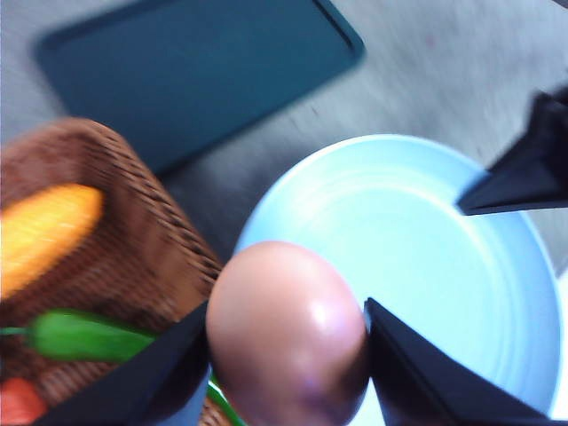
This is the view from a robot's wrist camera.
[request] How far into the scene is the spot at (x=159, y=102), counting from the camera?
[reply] 347 mm.
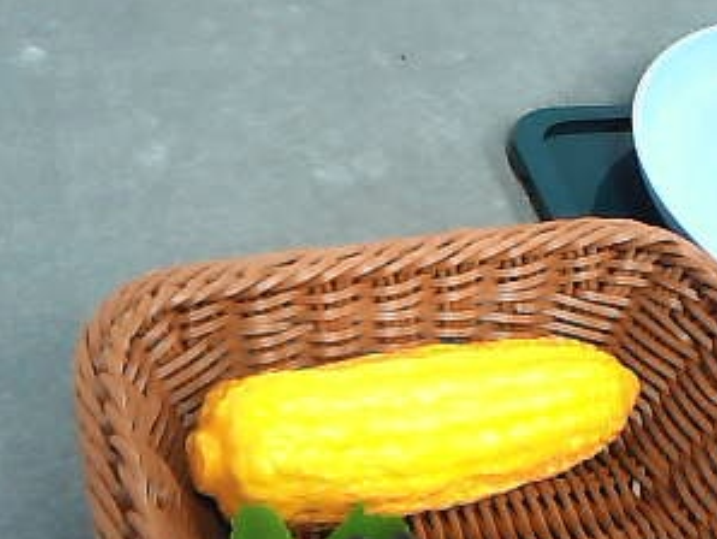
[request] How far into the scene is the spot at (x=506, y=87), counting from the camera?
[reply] 504 mm.
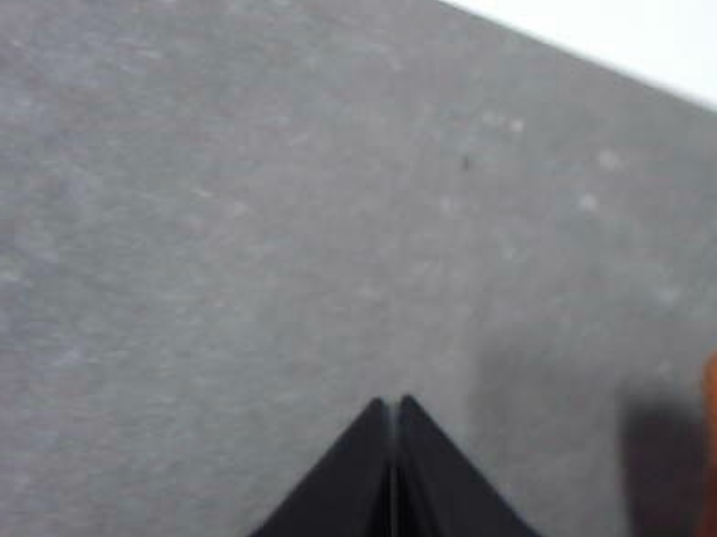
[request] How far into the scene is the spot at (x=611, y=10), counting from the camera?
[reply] 704 mm.
